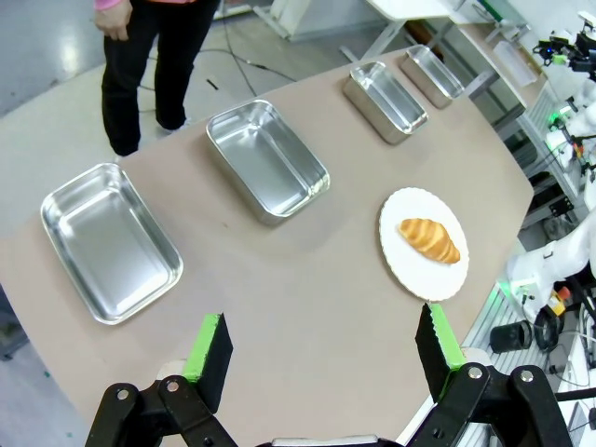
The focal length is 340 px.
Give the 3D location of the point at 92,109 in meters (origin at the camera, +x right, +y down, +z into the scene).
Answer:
(-0.995, -0.576, 1.356)

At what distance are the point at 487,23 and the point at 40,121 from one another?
2440mm

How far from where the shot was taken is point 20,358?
906mm

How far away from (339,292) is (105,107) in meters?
1.077

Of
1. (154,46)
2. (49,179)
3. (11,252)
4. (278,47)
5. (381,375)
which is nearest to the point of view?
(11,252)

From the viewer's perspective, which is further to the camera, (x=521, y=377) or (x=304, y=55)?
(x=304, y=55)

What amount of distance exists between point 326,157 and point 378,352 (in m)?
0.345

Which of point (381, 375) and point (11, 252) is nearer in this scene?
point (11, 252)

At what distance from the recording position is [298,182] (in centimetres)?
55.1

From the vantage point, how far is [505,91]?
289.0 cm

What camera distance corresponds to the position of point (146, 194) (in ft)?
1.457

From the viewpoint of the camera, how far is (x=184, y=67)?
3.384 feet

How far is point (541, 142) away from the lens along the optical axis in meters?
1.335

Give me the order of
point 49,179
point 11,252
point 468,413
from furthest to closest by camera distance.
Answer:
point 49,179
point 11,252
point 468,413

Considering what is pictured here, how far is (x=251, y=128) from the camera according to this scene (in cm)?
54.8

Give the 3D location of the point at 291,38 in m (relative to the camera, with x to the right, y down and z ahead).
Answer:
(-0.041, -1.258, 2.000)

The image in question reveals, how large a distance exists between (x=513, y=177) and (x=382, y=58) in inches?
20.63

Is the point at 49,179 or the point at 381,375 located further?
the point at 49,179

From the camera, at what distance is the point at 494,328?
0.829m

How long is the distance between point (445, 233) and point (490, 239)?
0.224 metres

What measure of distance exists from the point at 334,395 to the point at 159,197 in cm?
37.9

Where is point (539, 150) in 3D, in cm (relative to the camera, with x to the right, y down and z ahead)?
(122.6, -39.6, 137.5)

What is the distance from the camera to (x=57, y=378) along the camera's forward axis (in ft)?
1.029
